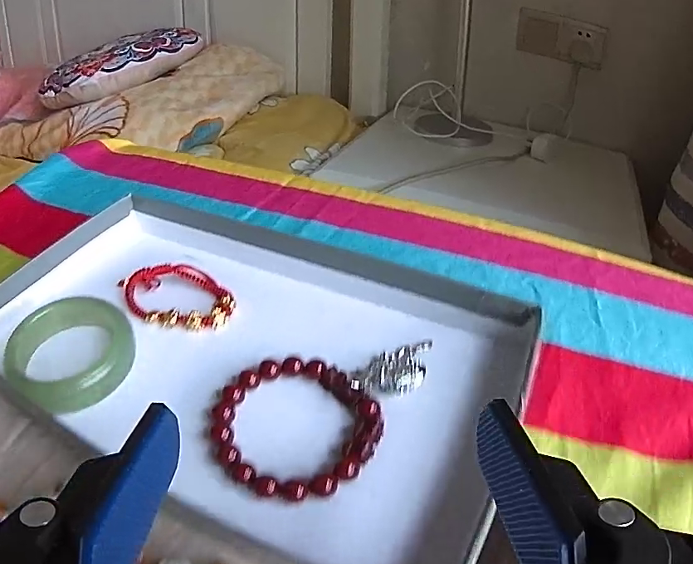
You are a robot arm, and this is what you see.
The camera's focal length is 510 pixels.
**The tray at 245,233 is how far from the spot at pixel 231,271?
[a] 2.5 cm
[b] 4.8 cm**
a

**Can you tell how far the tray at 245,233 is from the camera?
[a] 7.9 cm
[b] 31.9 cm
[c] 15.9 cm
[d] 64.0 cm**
b

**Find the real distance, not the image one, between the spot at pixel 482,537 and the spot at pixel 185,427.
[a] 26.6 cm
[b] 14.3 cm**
b

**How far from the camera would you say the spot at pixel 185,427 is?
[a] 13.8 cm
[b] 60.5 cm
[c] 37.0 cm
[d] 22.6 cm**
d

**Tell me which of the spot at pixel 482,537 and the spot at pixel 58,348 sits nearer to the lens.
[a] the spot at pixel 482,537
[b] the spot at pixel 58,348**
a

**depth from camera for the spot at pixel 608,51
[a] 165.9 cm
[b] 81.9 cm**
b

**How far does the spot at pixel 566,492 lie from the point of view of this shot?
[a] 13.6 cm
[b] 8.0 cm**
b

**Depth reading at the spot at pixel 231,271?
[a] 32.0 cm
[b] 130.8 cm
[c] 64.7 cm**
a

